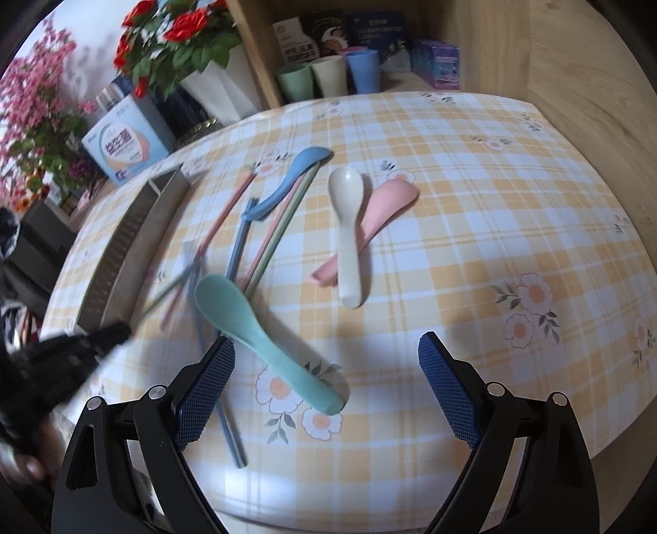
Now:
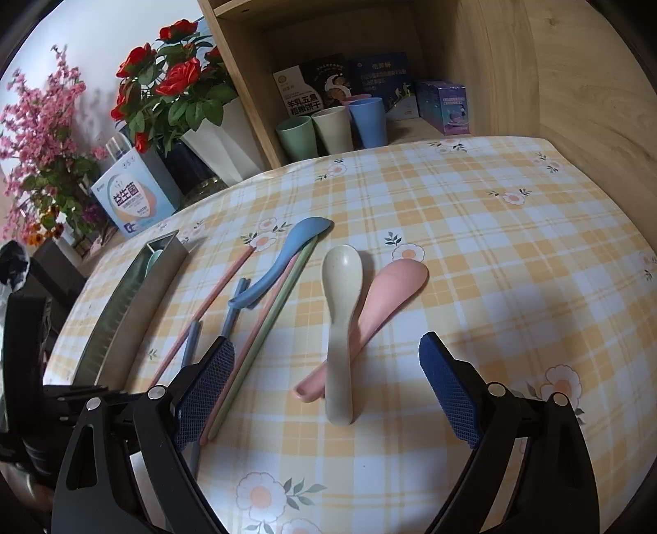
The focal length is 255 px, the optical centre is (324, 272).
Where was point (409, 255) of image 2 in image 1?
[402, 178]
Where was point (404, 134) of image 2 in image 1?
[396, 85]
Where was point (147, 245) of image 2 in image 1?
[148, 182]
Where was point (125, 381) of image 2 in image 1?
[134, 305]
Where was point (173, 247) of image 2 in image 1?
[177, 179]
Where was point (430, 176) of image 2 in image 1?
[420, 120]
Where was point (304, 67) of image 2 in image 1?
[303, 19]
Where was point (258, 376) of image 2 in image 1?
[273, 274]
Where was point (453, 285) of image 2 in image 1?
[440, 202]
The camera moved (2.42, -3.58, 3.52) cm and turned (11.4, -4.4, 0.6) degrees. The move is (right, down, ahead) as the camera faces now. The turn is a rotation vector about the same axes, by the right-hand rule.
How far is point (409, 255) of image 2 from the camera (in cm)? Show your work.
Same point in image 1: (402, 178)
Lens distortion: too large to triangulate
Depth ~ 22.5 cm
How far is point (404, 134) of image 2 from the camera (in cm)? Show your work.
Same point in image 1: (396, 85)
Lens distortion: too large to triangulate
Depth ~ 50.2 cm
